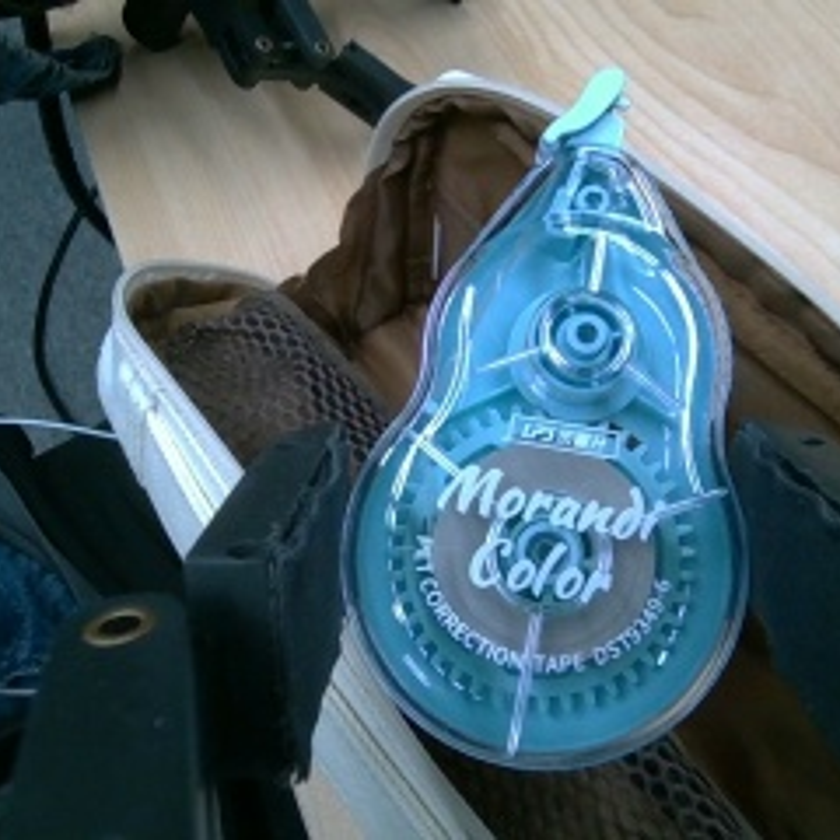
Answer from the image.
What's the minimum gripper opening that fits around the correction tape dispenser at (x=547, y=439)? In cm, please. 3.8 centimetres.
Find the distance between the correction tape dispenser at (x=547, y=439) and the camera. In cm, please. 8.4 centimetres.
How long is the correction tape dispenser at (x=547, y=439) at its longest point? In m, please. 0.064 metres.
